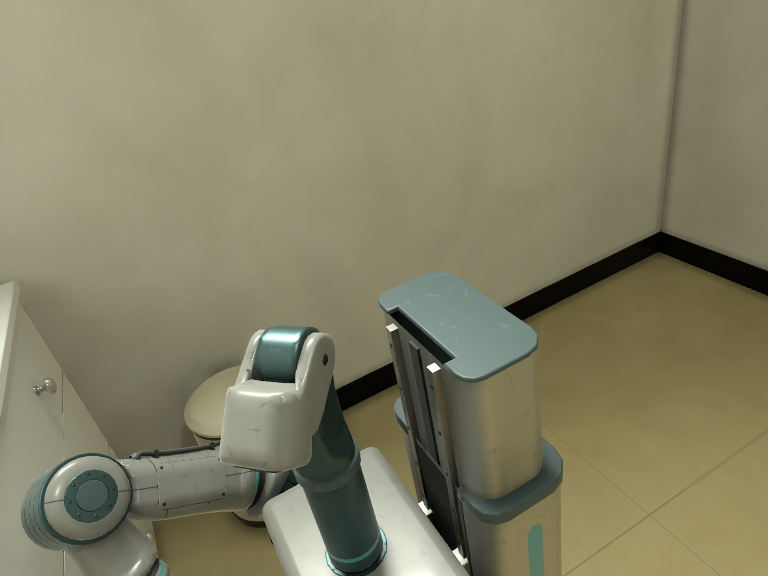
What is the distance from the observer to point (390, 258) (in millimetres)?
1648

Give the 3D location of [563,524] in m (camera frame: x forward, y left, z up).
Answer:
(1.332, -0.434, -0.572)

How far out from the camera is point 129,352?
1388 mm

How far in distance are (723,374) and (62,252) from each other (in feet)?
5.93

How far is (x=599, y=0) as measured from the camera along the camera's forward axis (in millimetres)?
1627

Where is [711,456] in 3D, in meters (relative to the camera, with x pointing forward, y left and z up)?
(1.418, -0.842, -0.433)

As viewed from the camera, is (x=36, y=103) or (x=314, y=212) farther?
(x=314, y=212)

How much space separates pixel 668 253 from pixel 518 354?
203.2 cm

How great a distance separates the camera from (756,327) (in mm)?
1785

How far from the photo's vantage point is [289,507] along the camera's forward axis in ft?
2.19

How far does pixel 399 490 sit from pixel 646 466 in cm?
103.4

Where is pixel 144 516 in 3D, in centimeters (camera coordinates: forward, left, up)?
(63.4, 27.6, -26.3)

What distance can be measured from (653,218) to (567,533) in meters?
1.36

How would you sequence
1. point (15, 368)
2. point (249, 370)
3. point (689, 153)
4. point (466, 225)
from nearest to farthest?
point (249, 370)
point (15, 368)
point (466, 225)
point (689, 153)

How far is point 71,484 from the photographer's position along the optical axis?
1.872 feet

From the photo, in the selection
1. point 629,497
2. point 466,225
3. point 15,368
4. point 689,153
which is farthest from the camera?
point 689,153

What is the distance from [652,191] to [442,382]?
1.92 metres

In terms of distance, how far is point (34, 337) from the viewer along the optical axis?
114.4 centimetres

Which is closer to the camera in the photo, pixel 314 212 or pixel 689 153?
pixel 314 212

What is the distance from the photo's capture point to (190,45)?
3.864ft

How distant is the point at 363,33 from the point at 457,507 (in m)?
1.15

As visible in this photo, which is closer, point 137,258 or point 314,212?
point 137,258

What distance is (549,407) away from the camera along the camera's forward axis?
165.2 centimetres
